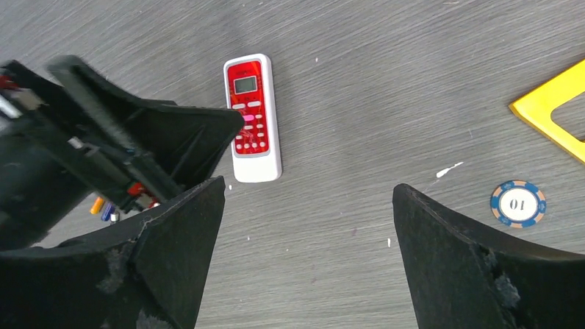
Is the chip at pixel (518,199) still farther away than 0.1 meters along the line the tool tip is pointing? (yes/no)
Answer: no
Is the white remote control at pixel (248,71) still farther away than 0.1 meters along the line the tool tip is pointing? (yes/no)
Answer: yes
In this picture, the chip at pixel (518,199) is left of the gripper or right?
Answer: right
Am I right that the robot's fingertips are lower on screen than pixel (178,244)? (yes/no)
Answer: no
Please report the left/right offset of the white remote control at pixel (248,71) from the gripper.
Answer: left 2.6 inches
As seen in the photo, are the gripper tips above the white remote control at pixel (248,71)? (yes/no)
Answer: no
